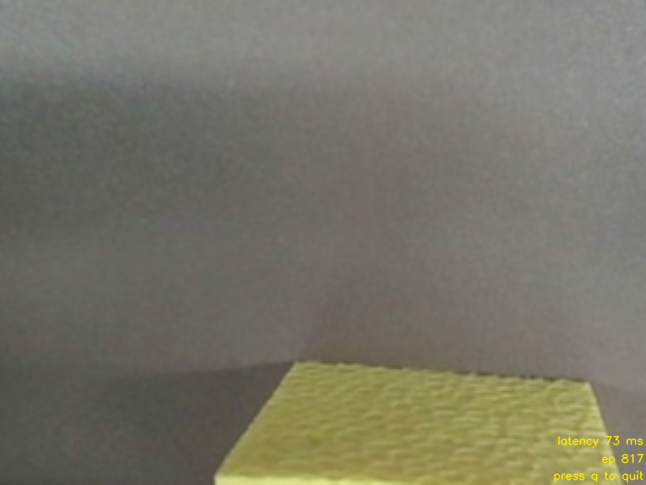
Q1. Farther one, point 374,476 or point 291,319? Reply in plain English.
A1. Of point 374,476 and point 291,319, the one farther from the camera is point 291,319.

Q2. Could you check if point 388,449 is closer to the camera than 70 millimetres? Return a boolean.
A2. False

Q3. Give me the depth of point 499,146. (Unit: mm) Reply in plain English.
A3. Point 499,146 has a depth from the camera of 172 millimetres.

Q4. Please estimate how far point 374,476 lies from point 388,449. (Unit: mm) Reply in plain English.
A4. Straight-line distance, point 374,476 to point 388,449: 11 millimetres.

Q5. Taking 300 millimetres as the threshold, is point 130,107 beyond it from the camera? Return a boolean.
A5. False

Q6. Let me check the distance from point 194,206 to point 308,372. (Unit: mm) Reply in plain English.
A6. Taking depth into account, point 194,206 and point 308,372 are 40 millimetres apart.

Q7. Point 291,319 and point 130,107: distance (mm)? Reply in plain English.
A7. Between point 291,319 and point 130,107, the distance is 52 millimetres.

